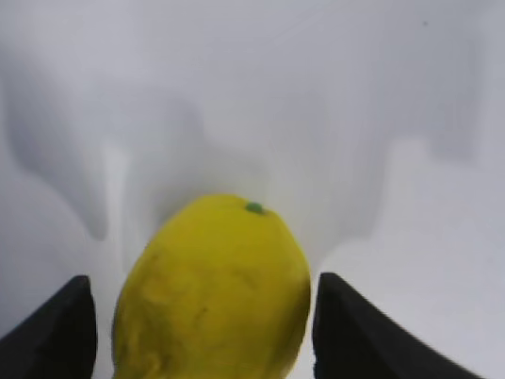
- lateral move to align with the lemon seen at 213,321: right by 0.2cm
